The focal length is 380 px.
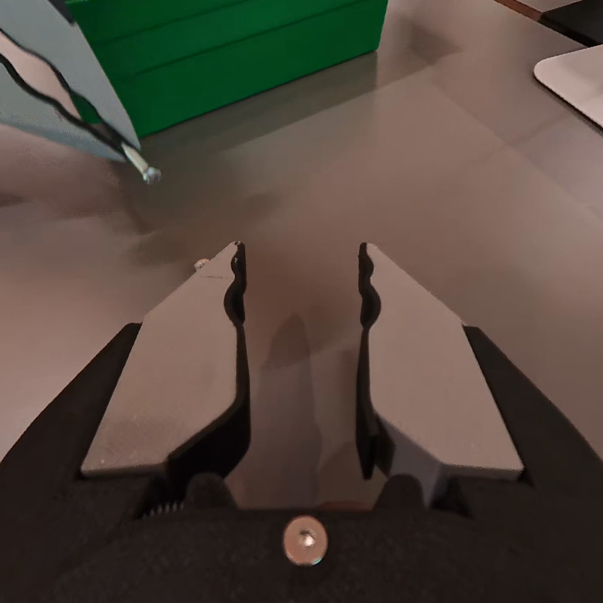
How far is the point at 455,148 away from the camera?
0.285m

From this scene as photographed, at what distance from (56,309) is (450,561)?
245 mm

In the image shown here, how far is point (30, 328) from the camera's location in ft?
0.728

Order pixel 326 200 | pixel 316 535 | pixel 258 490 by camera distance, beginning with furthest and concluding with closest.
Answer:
1. pixel 326 200
2. pixel 258 490
3. pixel 316 535

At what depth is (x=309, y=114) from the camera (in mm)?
317

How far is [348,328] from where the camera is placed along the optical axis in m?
0.212

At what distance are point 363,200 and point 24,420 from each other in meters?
0.236

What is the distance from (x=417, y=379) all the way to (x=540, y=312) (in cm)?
17.2

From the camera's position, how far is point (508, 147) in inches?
11.14

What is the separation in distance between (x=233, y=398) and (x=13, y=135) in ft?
1.239

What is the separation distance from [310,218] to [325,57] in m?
0.191

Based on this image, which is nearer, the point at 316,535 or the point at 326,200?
the point at 316,535

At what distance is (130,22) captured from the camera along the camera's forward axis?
0.236 meters

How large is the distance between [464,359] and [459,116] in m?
0.295

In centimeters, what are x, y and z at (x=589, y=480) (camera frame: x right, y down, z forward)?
(4.7, 2.9, 6.2)

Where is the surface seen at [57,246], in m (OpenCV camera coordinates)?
(-0.164, -0.038, 0.254)

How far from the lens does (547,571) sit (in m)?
0.049

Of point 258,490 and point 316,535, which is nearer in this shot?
point 316,535

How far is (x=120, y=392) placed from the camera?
77 millimetres

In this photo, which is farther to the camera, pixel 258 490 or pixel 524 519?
pixel 258 490

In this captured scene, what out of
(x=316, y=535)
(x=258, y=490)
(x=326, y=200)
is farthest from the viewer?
(x=326, y=200)

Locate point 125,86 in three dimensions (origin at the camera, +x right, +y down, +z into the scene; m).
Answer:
(-0.128, -0.158, 0.268)

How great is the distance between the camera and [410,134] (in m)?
0.297
